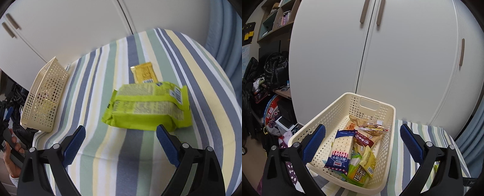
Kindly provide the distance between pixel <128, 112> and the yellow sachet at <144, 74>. about 10.7 cm
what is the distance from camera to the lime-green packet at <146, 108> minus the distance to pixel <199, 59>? about -4.6 cm
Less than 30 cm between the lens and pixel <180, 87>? yes
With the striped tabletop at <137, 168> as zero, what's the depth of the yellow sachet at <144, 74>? about 9.6 cm
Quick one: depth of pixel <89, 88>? about 27.2 cm
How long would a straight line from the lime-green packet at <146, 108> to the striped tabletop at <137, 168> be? about 8.9 cm
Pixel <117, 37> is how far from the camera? about 33.6 cm
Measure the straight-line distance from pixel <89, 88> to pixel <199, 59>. about 31.8 cm
